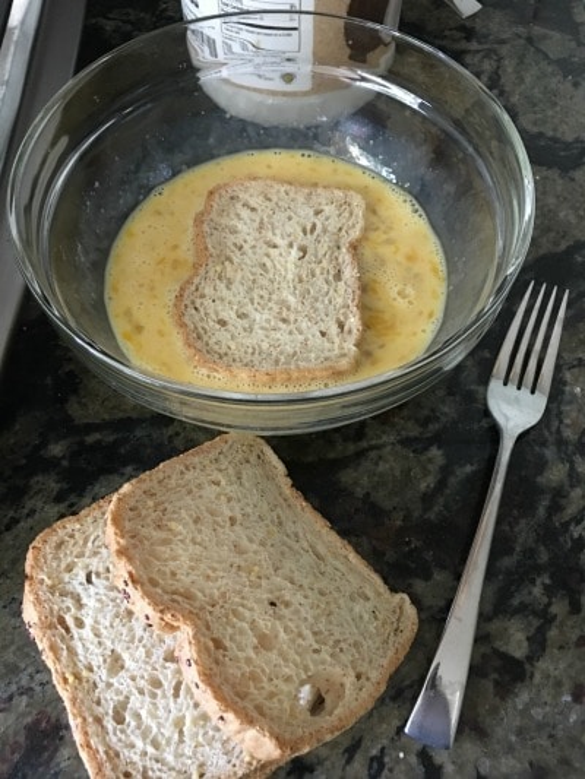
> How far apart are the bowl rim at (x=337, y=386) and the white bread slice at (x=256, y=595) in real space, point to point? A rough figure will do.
0.09m.
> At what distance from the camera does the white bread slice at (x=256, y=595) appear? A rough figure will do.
0.59m.
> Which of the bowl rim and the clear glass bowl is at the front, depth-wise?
The bowl rim.
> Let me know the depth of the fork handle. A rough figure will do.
0.59m.
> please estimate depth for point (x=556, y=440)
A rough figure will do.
0.65m.
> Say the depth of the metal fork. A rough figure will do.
0.65m.
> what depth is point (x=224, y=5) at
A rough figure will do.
0.69m.
